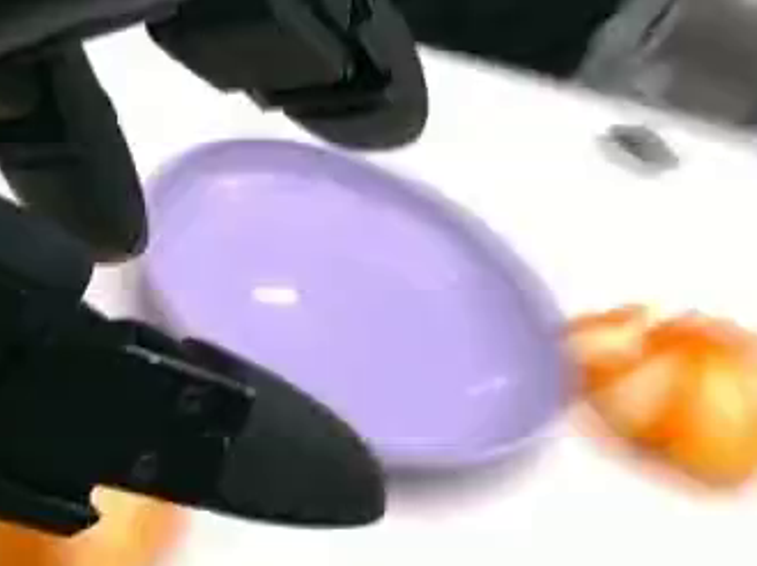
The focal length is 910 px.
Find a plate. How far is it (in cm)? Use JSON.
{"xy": [422, 376], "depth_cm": 39.0}
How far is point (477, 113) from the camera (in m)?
0.647
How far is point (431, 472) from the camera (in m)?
0.351
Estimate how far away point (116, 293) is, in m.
0.364
